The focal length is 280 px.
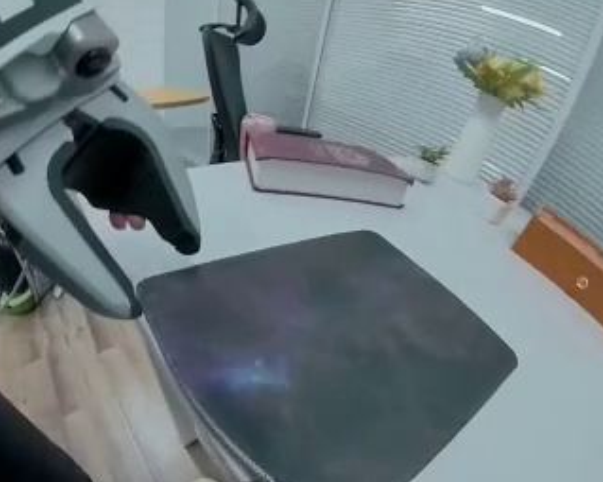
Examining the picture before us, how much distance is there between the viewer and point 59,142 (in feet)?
0.373

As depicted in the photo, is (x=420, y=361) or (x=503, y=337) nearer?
(x=420, y=361)

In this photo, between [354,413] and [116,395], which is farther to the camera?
[116,395]

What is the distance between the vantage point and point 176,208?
0.173 m

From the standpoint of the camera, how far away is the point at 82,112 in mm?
126

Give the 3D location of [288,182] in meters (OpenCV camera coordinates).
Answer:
(-0.016, -0.075, 0.378)

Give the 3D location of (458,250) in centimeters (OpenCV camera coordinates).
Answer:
(20.8, 0.3, 36.7)

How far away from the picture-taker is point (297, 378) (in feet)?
0.490

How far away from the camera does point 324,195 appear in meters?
0.400

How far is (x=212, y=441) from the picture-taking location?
0.111 meters

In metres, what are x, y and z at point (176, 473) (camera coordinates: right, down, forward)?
(-0.363, 0.637, 0.579)

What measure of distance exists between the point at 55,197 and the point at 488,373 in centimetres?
29.8

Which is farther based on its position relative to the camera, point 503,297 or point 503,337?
point 503,297

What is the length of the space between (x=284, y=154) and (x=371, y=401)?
0.313m

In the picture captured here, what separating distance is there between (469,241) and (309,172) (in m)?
0.253

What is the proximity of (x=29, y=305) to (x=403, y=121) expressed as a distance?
1.772m

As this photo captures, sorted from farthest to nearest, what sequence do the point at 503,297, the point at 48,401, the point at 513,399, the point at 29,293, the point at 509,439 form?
the point at 29,293, the point at 48,401, the point at 503,297, the point at 513,399, the point at 509,439

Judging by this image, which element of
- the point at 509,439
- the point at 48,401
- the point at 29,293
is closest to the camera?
the point at 509,439

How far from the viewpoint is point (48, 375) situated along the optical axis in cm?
73.1

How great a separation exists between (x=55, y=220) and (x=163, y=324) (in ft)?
0.293

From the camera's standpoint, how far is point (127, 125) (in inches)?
5.87

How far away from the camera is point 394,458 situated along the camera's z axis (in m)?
0.117

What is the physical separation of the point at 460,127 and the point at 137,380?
1.486 metres
